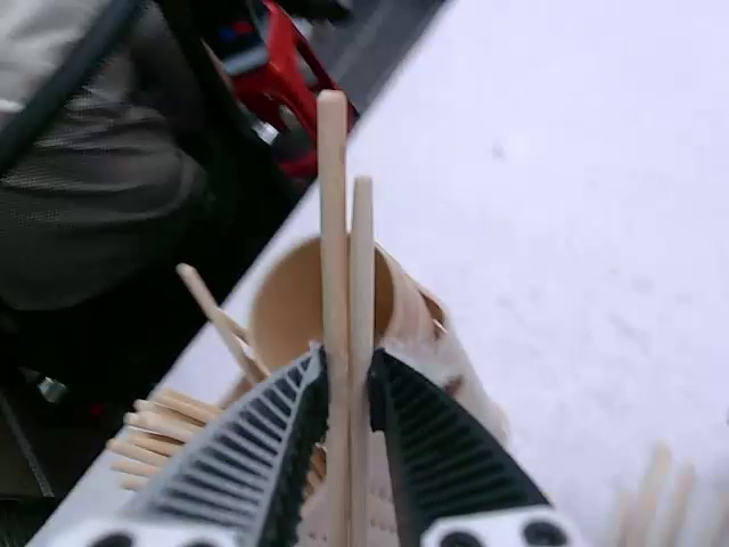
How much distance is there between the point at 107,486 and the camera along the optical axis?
1.496 feet

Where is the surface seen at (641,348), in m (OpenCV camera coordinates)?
(0.179, 0.050, 0.322)

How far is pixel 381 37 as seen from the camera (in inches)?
56.29

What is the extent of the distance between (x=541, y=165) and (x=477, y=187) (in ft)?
0.165

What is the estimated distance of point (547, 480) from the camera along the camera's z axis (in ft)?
1.029

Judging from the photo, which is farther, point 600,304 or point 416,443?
point 600,304

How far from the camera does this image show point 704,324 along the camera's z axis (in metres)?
0.316

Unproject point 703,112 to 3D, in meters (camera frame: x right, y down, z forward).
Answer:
(0.256, -0.113, 0.378)

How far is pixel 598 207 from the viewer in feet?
1.226

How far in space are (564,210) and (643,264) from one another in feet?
0.218

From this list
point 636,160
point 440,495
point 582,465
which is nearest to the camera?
point 440,495

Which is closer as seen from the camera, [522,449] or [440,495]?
[440,495]

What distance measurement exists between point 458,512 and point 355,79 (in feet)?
4.649

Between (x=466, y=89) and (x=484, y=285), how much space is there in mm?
193

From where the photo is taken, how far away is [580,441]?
0.316m

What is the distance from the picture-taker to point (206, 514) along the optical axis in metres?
0.083

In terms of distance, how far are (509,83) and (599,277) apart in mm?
196

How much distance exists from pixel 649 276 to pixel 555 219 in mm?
74

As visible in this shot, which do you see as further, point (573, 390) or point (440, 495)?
point (573, 390)

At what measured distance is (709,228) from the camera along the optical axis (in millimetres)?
340

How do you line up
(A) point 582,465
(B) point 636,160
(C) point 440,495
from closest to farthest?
(C) point 440,495 → (A) point 582,465 → (B) point 636,160

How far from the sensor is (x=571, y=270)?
0.360 metres

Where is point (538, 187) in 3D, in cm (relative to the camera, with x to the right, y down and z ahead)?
(14.2, -6.1, 39.8)
